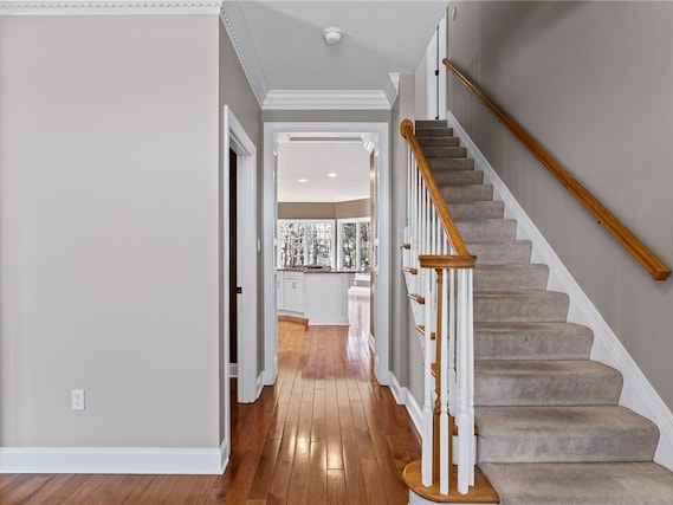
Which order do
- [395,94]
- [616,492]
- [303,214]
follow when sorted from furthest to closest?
[303,214] → [395,94] → [616,492]

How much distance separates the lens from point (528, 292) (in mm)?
2810

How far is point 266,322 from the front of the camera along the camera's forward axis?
3.96 m

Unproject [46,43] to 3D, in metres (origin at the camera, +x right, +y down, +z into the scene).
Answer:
(-1.60, -1.15, 2.33)

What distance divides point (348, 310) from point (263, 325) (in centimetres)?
360

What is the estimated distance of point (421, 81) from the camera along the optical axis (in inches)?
253

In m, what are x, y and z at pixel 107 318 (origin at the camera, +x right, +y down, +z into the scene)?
(-1.26, 0.36, 2.34)

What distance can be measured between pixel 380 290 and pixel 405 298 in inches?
19.4

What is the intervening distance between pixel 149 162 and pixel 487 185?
2.71m

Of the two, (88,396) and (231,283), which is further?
(231,283)

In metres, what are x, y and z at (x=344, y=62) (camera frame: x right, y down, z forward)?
(0.06, -1.44, 3.27)

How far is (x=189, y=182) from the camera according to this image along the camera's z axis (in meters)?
2.35

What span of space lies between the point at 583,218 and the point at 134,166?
102 inches

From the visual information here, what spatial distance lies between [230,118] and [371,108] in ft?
5.58

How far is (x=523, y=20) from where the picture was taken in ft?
10.9

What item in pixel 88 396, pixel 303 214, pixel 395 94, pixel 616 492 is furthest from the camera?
pixel 303 214

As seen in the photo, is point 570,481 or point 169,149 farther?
point 169,149

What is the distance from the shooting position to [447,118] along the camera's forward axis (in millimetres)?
5139

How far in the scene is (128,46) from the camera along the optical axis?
2.34 m

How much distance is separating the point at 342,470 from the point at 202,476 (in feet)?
2.48

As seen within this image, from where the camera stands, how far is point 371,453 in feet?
8.50

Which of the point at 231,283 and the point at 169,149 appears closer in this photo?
the point at 169,149

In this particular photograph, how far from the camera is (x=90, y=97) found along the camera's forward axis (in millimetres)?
2337
